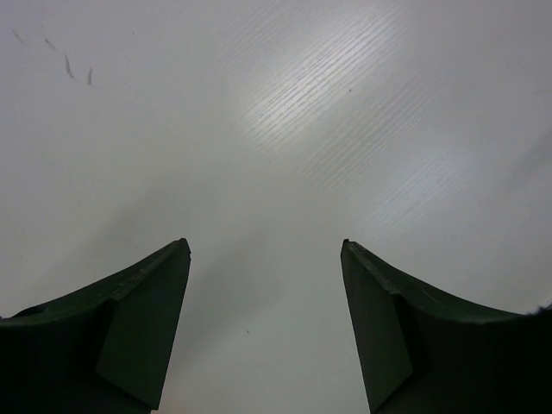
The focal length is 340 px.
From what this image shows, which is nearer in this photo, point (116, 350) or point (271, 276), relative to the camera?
point (116, 350)

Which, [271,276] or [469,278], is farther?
[469,278]

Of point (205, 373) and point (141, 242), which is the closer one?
point (141, 242)

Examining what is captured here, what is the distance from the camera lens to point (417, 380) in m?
0.07

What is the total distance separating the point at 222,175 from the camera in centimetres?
29.6

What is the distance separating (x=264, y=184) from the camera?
30.2 centimetres

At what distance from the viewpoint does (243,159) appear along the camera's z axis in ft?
0.97

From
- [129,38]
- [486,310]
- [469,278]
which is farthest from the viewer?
[469,278]

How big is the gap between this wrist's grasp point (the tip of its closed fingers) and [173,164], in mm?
172

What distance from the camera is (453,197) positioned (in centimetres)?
32.8

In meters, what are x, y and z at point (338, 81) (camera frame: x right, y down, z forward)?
(0.052, -0.111, 0.298)

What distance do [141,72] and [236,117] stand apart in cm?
8.5

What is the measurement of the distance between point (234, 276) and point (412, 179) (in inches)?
7.51

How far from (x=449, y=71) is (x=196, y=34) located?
0.751 ft

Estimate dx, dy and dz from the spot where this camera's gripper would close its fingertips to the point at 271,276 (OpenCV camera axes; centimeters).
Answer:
(-0.1, 4.6, 16.6)

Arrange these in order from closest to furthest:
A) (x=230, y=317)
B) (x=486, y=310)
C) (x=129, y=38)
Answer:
(x=486, y=310) < (x=129, y=38) < (x=230, y=317)

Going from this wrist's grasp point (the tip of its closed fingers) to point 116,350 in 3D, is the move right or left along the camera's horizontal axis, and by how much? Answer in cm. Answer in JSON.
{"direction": "left", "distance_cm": 3.4}

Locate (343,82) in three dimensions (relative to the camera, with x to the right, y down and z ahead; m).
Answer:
(0.057, -0.111, 0.298)

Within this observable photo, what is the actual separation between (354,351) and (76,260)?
0.27 m

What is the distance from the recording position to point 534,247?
0.35m

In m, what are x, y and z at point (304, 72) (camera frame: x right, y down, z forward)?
(0.021, -0.117, 0.293)

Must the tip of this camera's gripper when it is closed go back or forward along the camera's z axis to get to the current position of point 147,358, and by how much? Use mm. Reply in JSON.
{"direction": "back", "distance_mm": 45}

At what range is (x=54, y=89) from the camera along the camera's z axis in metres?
0.27

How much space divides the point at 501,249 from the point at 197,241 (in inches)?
12.01

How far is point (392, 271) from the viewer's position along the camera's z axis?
10.4 cm

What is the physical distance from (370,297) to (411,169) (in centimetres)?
24.2

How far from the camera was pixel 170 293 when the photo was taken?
0.12 metres
